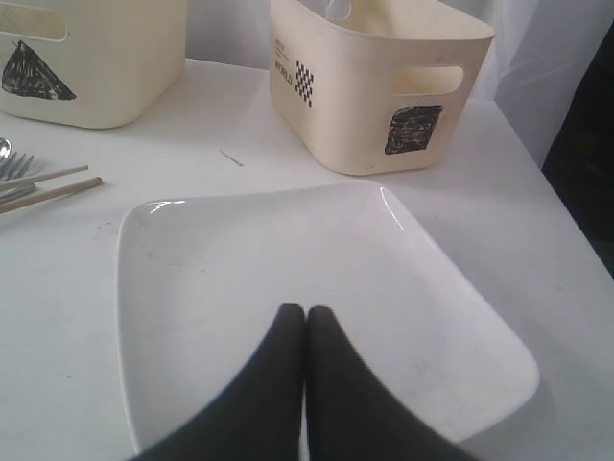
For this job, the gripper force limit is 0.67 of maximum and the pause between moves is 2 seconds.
**Question:** Give me the depth of the plate at pixel (289, 241).
**Answer:** 41.8 cm, roughly.

**Question:** How far apart are the spot at pixel (227, 29) and the plate at pixel (289, 241) in real space, point to point?
**Answer:** It's about 44.8 cm.

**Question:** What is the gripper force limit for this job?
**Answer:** 0.67 of maximum

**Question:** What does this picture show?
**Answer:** It shows a gripper's view of a light table holding an empty white tray, two cream bins and a few thin utensils at the left.

**Question:** What's nearer the camera in this picture, the spot at pixel (78, 431) or the spot at pixel (227, 29)?
**Answer:** The spot at pixel (78, 431), it seems.

**Question:** Less than 60 cm between the lens and the spot at pixel (65, 327)? Answer yes or no.
**Answer:** yes

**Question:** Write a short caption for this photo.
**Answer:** An empty white tray sits on a pale table in front of two cream bins.

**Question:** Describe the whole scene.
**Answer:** A shallow white tray with rounded corners lies empty on a light tabletop, with two cream-coloured bins behind it. Some thin sticks and what looks like a fork lie at the left edge. A dark gripper pokes in from the bottom of the view.

